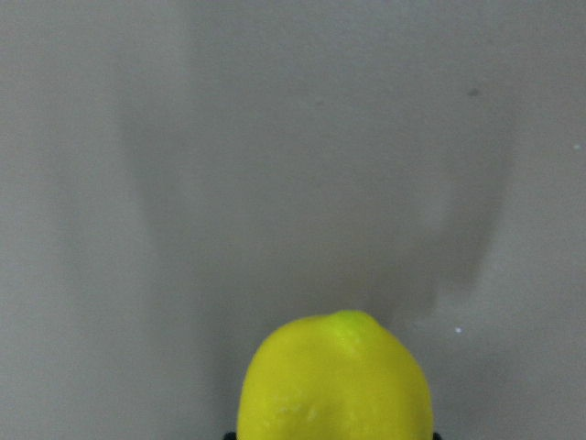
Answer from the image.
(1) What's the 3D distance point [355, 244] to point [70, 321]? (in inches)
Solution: approx. 5.6 inches
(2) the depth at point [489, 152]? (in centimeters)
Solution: approx. 15.4 centimeters
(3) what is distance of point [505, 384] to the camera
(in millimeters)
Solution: approx. 180 millimeters
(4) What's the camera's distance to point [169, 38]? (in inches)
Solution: approx. 6.3 inches
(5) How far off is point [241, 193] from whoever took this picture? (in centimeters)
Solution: approx. 17.3 centimeters
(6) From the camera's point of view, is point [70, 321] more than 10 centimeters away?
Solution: yes
